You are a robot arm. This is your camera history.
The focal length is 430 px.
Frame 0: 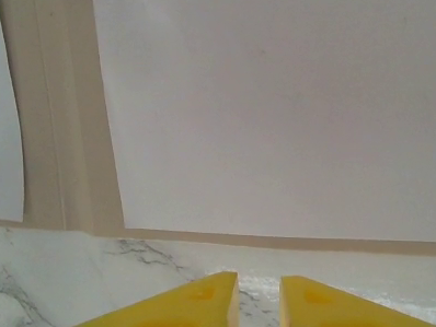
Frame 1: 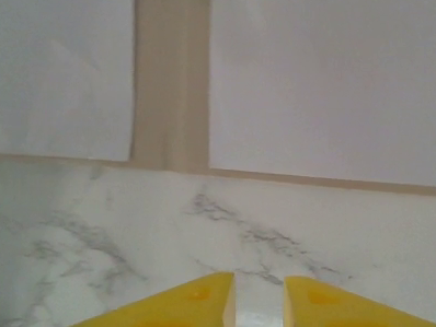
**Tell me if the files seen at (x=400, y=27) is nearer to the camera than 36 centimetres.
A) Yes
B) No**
A

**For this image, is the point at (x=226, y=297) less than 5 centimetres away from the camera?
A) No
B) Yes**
A

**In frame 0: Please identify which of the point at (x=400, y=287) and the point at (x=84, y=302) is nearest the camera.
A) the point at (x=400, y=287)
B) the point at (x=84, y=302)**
A

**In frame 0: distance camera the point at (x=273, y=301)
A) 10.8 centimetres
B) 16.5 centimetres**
B

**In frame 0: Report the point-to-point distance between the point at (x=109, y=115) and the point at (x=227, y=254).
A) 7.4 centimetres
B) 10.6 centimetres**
A

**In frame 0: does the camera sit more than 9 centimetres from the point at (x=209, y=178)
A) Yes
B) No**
A

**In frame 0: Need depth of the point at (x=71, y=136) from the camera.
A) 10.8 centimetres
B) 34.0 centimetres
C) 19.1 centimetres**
C

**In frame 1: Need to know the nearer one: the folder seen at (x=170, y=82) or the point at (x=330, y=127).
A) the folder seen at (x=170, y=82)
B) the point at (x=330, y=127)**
B

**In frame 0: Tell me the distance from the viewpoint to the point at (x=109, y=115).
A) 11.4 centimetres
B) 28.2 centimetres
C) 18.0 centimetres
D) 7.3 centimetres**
C

